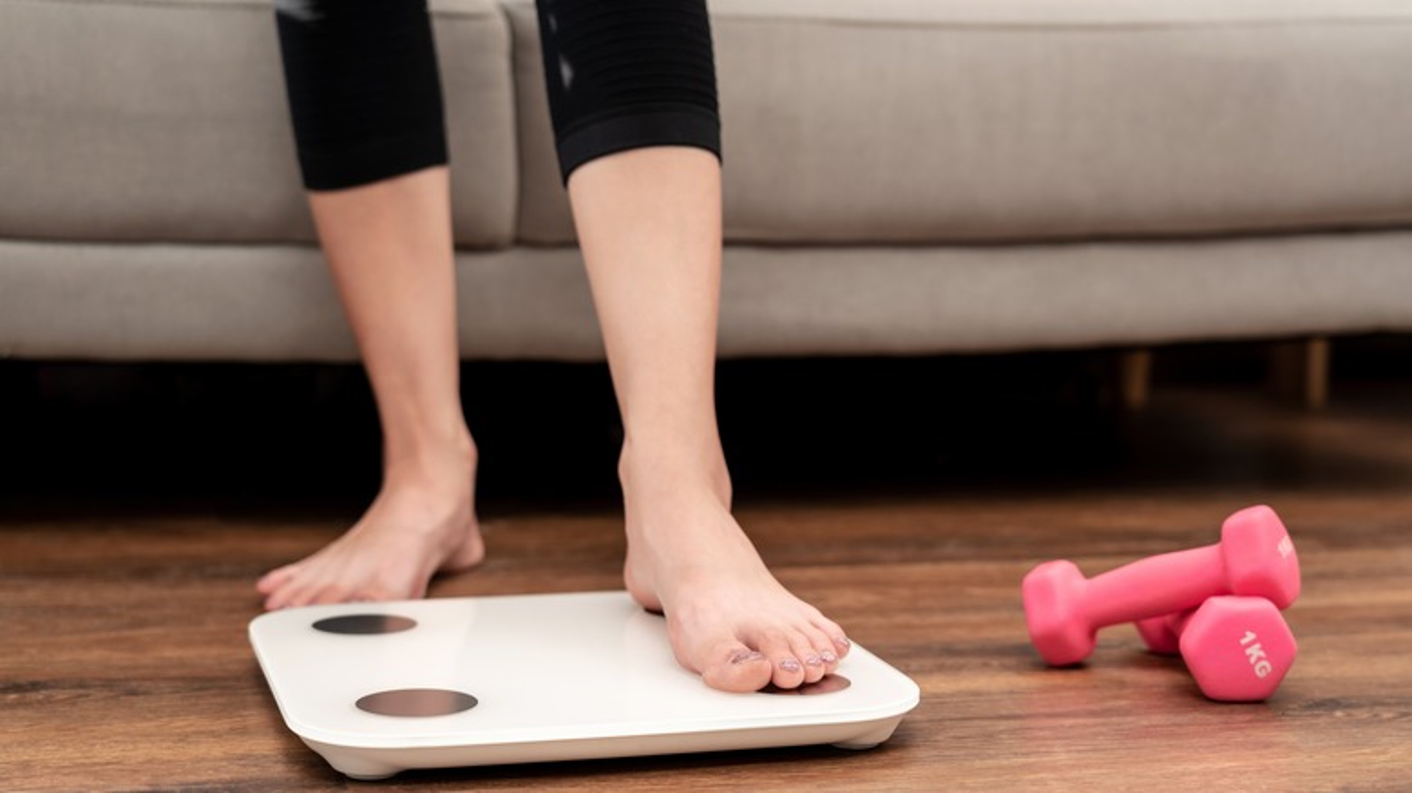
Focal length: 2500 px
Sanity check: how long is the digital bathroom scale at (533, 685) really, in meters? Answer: 0.31 m
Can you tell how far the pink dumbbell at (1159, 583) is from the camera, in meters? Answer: 1.29 m
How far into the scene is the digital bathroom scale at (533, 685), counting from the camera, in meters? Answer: 1.22 m
